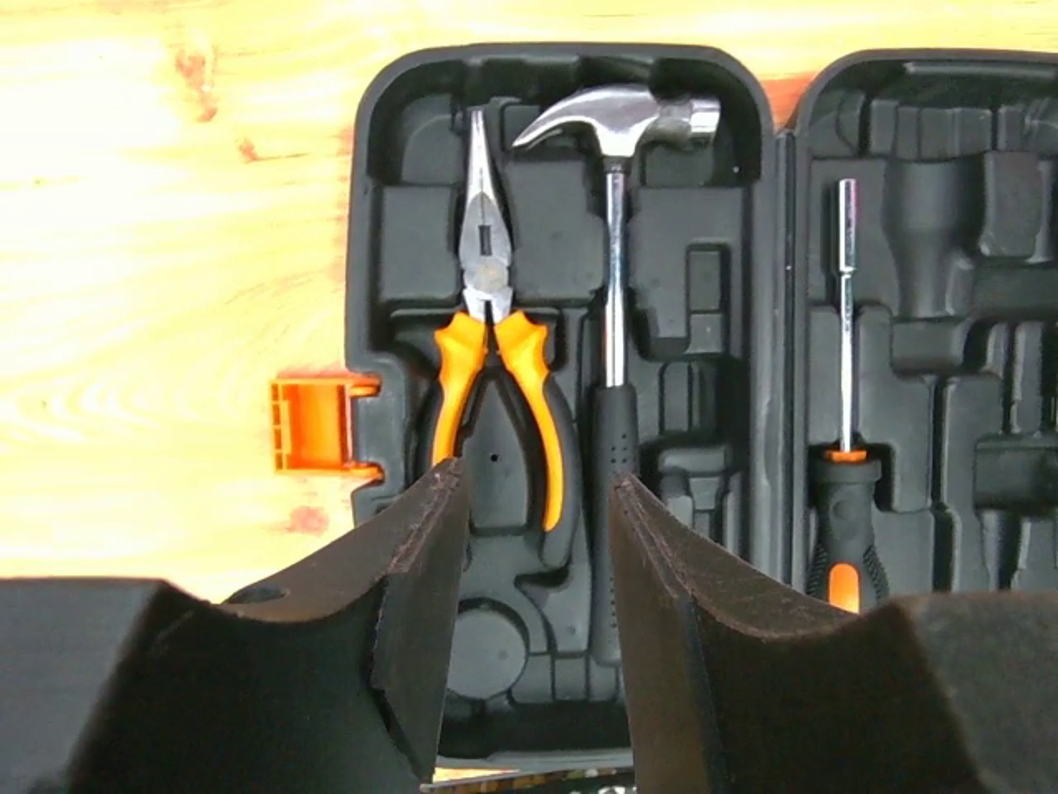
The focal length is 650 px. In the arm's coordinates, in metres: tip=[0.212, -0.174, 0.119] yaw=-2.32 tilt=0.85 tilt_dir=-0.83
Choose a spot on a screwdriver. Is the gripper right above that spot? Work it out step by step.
Screwdriver: pixel (847, 578)
Going straight down, the gripper lands at: (518, 447)
Offset right in the picture ~ 0.122 m
Offset up in the picture ~ -0.046 m
Picture right, in the arm's axes = (cos(yaw), sin(yaw)) = (cos(-2.32), sin(-2.32)) = (-0.681, -0.732)
Picture up, in the arm's axes = (-sin(yaw), cos(yaw)) = (0.732, -0.681)
Move = offset right * picture right + offset up * picture up = 0.122 * (-0.681, -0.732) + (-0.046) * (0.732, -0.681) = (-0.117, -0.058) m
Target = tip + move = (0.212, -0.174) + (-0.117, -0.058) = (0.095, -0.232) m
Distance to move = sqrt((-0.117)**2 + (-0.058)**2) = 0.131 m
Lined up (within 0.02 m)? 0.131 >= 0.02, so no
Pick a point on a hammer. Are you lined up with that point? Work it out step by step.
Hammer: pixel (625, 116)
Going straight down, the gripper lands at: (518, 447)
Offset right in the picture ~ 0.035 m
Offset up in the picture ~ 0.118 m
Picture right, in the arm's axes = (cos(yaw), sin(yaw)) = (cos(-2.32), sin(-2.32)) = (-0.681, -0.732)
Picture up, in the arm's axes = (-sin(yaw), cos(yaw)) = (0.732, -0.681)
Move = offset right * picture right + offset up * picture up = 0.035 * (-0.681, -0.732) + 0.118 * (0.732, -0.681) = (0.063, -0.106) m
Target = tip + move = (0.212, -0.174) + (0.063, -0.106) = (0.275, -0.280) m
Distance to move = sqrt(0.063**2 + (-0.106)**2) = 0.123 m
Lined up (within 0.02 m)? 0.123 >= 0.02, so no
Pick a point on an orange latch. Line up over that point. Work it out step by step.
Orange latch: pixel (314, 404)
Going straight down, the gripper lands at: (518, 447)
Offset right in the picture ~ -0.076 m
Offset up in the picture ~ 0.014 m
Picture right, in the arm's axes = (cos(yaw), sin(yaw)) = (cos(-2.32), sin(-2.32)) = (-0.681, -0.732)
Picture up, in the arm's axes = (-sin(yaw), cos(yaw)) = (0.732, -0.681)
Move = offset right * picture right + offset up * picture up = -0.076 * (-0.681, -0.732) + 0.014 * (0.732, -0.681) = (0.062, 0.046) m
Target = tip + move = (0.212, -0.174) + (0.062, 0.046) = (0.274, -0.128) m
Distance to move = sqrt(0.062**2 + 0.046**2) = 0.077 m
Lined up already (within 0.02 m)? 0.077 >= 0.02, so no
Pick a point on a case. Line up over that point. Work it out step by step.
Case: pixel (946, 133)
Going straight down, the gripper lands at: (518, 447)
Offset right in the picture ~ 0.167 m
Offset up in the picture ~ 0.125 m
Picture right, in the arm's axes = (cos(yaw), sin(yaw)) = (cos(-2.32), sin(-2.32)) = (-0.681, -0.732)
Picture up, in the arm's axes = (-sin(yaw), cos(yaw)) = (0.732, -0.681)
Move = offset right * picture right + offset up * picture up = 0.167 * (-0.681, -0.732) + 0.125 * (0.732, -0.681) = (-0.022, -0.207) m
Target = tip + move = (0.212, -0.174) + (-0.022, -0.207) = (0.190, -0.381) m
Distance to move = sqrt((-0.022)**2 + (-0.207)**2) = 0.208 m
Lined up already (within 0.02 m)? 0.208 >= 0.02, so no
